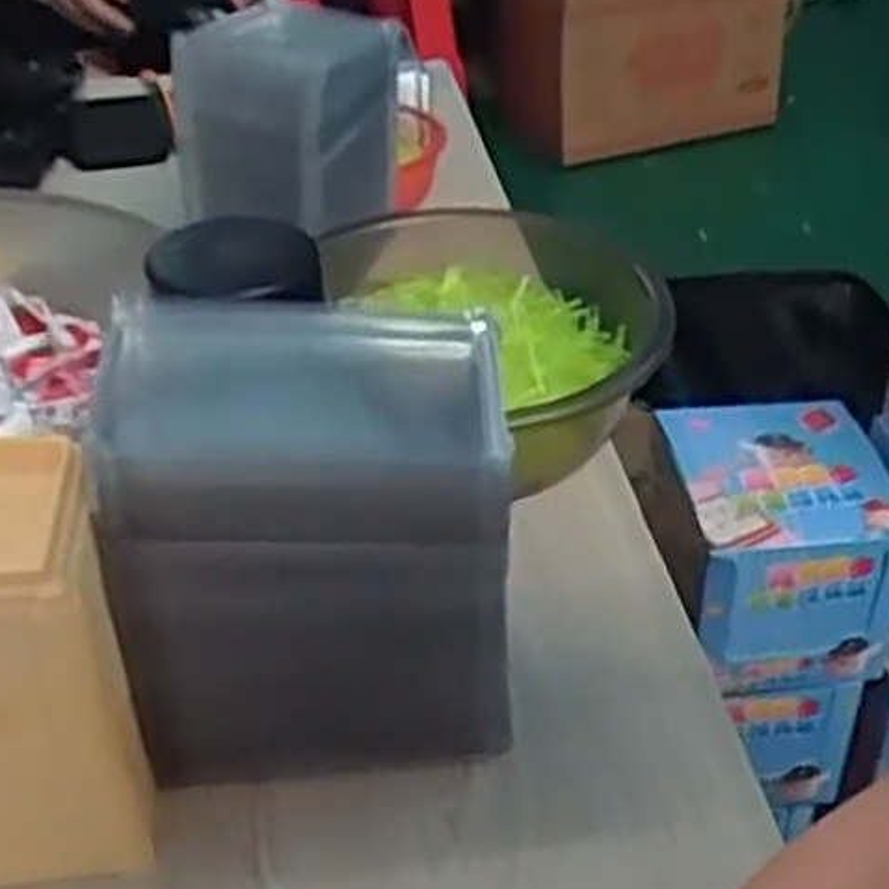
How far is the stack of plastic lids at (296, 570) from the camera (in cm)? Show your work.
Endpoints: (289, 304), (289, 777)
True size ~ 18.4 cm
Size in pixels = 777 - 304 = 473 px
Focal length ~ 1340 px
Distance from the camera = focal length * true size / size in pixels = 1340 * 18.4 / 473 = 52.1 cm
